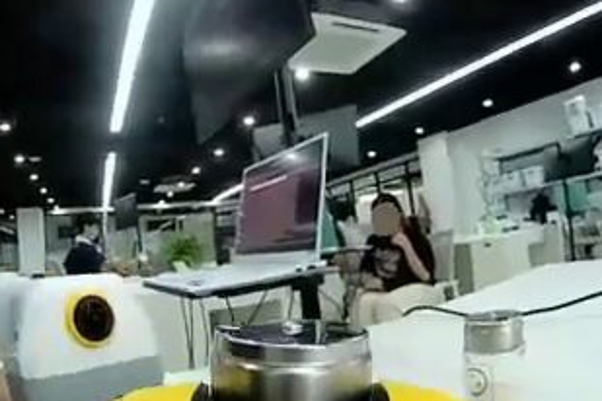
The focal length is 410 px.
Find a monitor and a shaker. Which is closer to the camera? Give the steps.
Monitor: pixel (283, 185), depth ≈ 85.3 cm
Shaker: pixel (291, 380), depth ≈ 9.0 cm
Depths: 9.0 < 85.3
Answer: shaker
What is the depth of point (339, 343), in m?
0.096
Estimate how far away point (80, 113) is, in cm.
454.3
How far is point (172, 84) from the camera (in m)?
4.246
